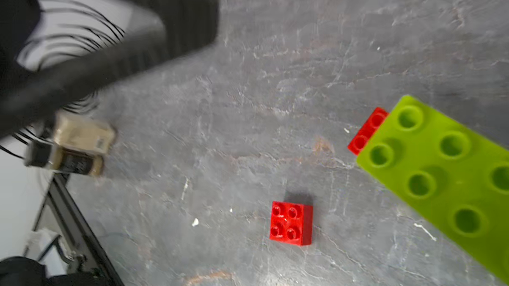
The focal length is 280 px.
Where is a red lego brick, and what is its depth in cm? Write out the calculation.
Position in the image: (291, 217)
Opposite edges: (270, 221), (311, 226)
Size in the image = √((311 - 270)² + (226 - 221)²) = 41 px
Physical size ≈ 3.5 cm
Depth = focal length · physical size / size in the image = 280 · 3.5 / 41 = 23.9 cm
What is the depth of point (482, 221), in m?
0.085
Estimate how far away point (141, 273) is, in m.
0.378
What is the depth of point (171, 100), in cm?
41.8
